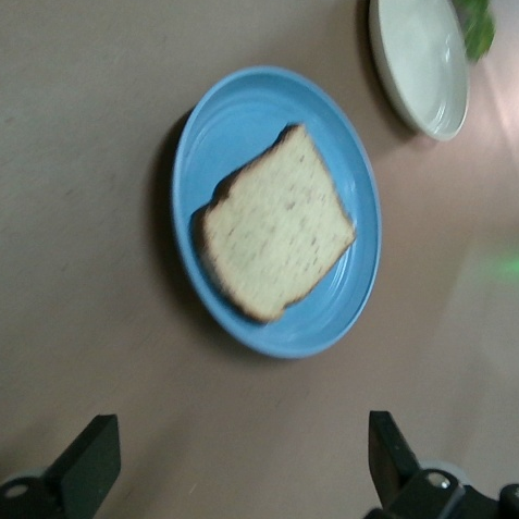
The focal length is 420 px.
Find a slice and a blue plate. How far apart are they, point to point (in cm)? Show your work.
Slice: pixel (273, 230), depth ≈ 28.9 cm
Blue plate: pixel (242, 115), depth ≈ 29.3 cm
Gap in the image plane ≈ 8.3 cm
Depth gap = 29.3 - 28.9 = 0.4 cm
Total distance = √(gap in the image plane² + depth gap²) = √(8.3² + 0.4²) = 8.3 cm
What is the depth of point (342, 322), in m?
0.328
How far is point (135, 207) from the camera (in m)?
0.242
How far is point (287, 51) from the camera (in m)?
0.343
